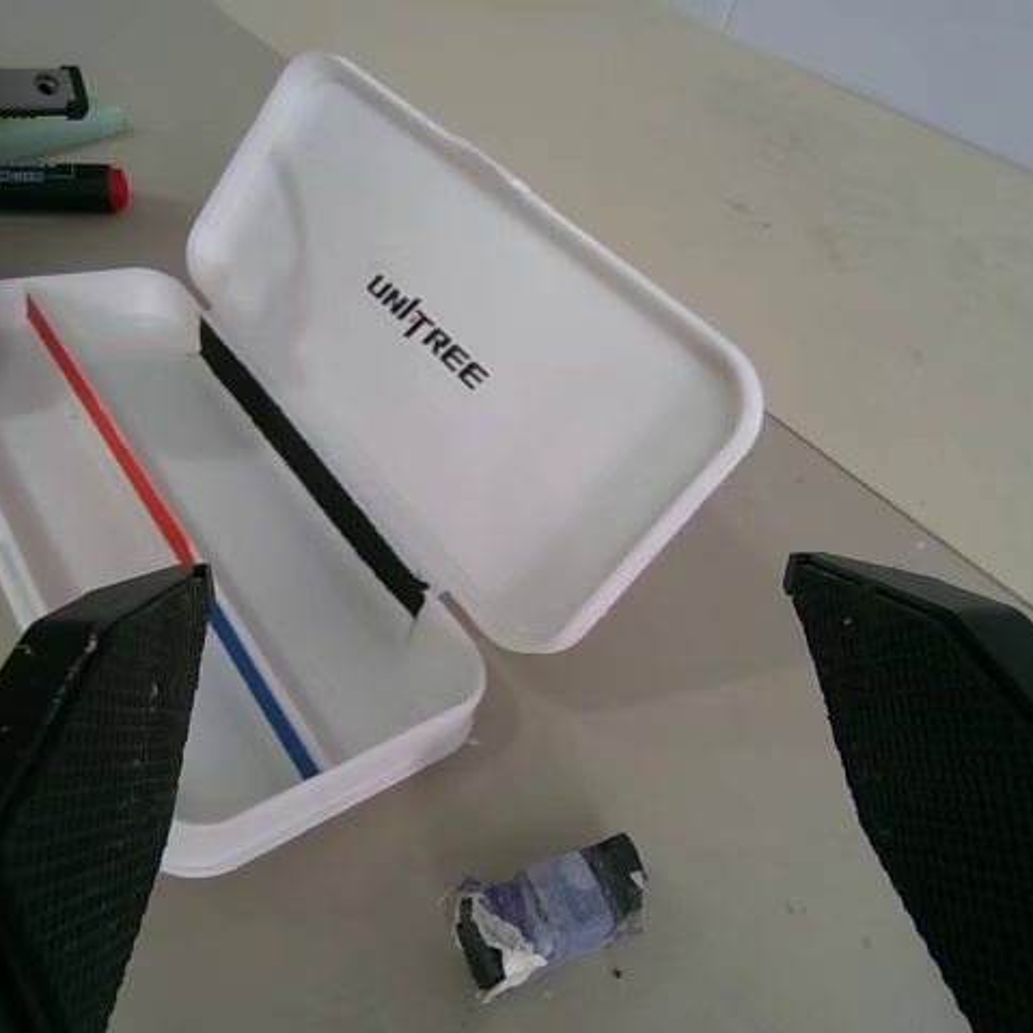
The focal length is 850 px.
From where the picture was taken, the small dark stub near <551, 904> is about 17.7 centimeters away.
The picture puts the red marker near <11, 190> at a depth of 33.9 centimeters.
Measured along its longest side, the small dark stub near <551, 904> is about 4.3 centimeters.
